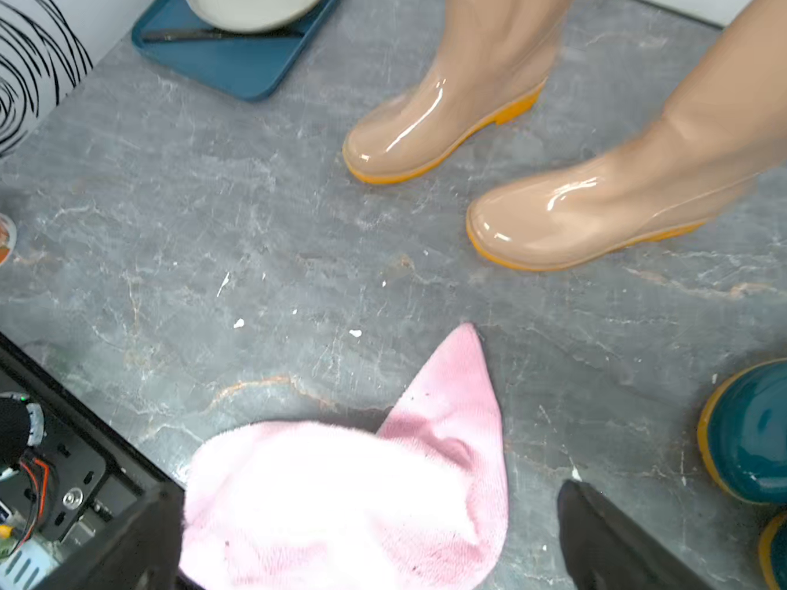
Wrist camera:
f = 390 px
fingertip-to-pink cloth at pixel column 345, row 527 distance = 26 cm.
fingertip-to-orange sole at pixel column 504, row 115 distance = 43 cm.
